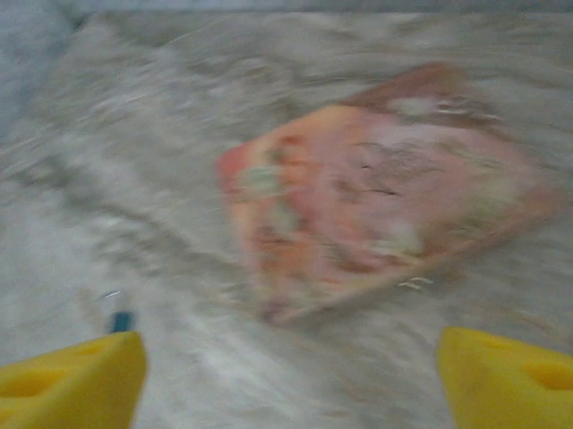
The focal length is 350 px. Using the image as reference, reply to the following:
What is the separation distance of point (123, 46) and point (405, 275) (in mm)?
623

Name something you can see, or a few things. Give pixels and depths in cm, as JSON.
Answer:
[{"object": "pink box", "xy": [376, 188], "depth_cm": 29.2}]

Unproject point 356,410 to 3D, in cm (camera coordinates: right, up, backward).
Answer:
(6.0, -17.1, -30.3)

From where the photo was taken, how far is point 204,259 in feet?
1.312

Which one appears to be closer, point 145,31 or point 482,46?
point 482,46

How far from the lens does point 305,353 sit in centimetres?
33.3

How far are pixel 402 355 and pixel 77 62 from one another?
0.705 m

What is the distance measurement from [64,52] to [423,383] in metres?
0.787

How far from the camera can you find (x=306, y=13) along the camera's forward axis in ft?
1.746

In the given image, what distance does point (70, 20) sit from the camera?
71.1 cm

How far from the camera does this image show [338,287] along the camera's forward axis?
0.267 m

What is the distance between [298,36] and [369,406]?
48.6cm

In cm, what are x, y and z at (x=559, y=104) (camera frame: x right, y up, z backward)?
(29.5, 12.0, -37.6)

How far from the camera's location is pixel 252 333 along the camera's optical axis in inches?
13.86

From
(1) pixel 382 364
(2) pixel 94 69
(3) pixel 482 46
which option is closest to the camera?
(1) pixel 382 364

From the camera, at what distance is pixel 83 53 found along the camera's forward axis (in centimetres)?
63.3

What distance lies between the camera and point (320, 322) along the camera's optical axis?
341 millimetres

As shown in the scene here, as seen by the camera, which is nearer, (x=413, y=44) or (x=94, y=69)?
(x=413, y=44)
